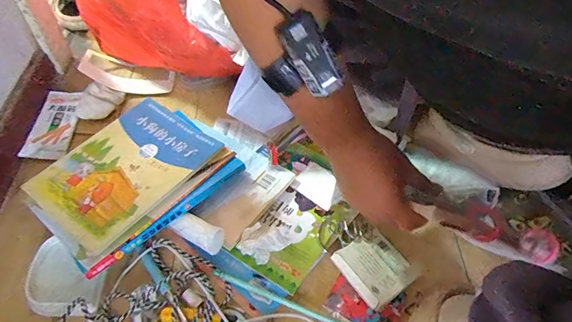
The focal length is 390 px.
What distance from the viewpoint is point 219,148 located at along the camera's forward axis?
0.560m

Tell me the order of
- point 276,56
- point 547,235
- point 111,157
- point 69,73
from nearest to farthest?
1. point 276,56
2. point 547,235
3. point 111,157
4. point 69,73

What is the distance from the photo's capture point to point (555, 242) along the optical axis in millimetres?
410

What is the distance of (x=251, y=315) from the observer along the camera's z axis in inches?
18.90

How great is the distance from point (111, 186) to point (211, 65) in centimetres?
24.6

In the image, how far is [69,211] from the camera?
49.5 centimetres

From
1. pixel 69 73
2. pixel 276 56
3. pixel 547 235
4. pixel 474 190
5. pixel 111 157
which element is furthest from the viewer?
pixel 69 73

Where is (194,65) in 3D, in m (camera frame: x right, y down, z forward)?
(-0.147, -0.155, 0.633)

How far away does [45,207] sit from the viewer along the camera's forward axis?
0.496 m

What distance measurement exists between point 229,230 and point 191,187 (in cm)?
7.7

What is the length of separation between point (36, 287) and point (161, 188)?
0.594 ft

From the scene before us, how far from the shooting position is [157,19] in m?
0.592

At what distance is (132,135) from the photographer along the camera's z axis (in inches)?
22.91

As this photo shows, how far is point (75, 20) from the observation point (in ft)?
2.576

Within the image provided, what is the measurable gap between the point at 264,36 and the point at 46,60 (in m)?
0.487

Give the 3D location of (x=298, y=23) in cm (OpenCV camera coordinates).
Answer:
(1.1, -11.3, 32.4)

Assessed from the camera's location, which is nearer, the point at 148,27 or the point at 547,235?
the point at 547,235

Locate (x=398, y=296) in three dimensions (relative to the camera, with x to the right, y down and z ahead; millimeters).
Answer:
(141, 171, 493)

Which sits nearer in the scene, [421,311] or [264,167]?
[421,311]

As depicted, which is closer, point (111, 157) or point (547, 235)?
point (547, 235)

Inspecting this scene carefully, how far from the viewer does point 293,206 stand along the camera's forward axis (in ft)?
1.822

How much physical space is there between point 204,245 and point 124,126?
23.6 centimetres

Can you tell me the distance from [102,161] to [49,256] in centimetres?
13.8
